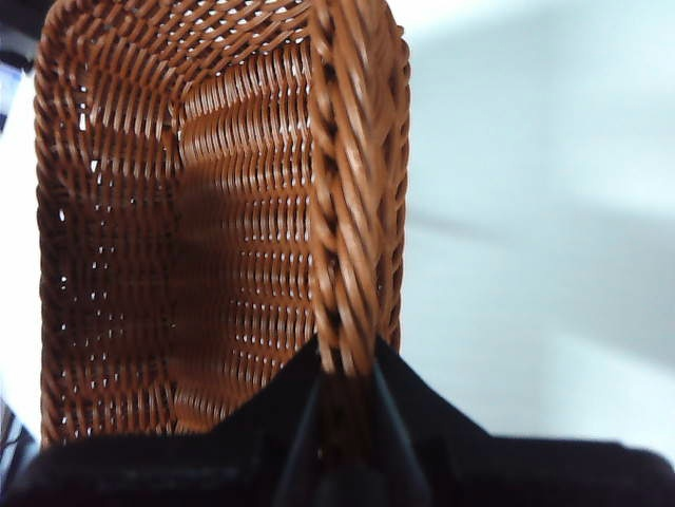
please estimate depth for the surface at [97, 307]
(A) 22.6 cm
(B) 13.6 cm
A
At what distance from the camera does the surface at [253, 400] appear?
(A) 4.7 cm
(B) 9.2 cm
B
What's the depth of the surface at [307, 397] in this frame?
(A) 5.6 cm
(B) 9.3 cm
B
